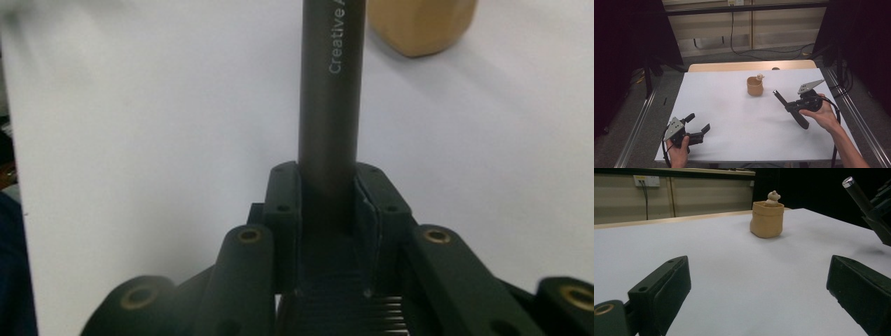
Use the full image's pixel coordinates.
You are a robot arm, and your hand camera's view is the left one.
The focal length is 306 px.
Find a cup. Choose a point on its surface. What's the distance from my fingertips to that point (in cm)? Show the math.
Where the fingertips would meet: pixel (320, 185), depth ~ 11.2 cm
Cup: pixel (422, 23), depth ~ 21.7 cm
Forward = object depth - fingertip depth = 21.7 - 11.2 = 10.5 cm
Right of the fingertips ~ 8.1 cm
Down from the fingertips ~ -11.0 cm
Straight-line distance = sqrt(forward**2 + right**2 + down**2) = sqrt(10.5**2 + 8.1**2 + (-11.0)**2) = 17.2 cm
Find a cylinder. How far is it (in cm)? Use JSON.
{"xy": [329, 91], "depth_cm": 7.2}
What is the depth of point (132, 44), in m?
0.297
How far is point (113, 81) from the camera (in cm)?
27.6
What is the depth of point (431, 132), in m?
0.214
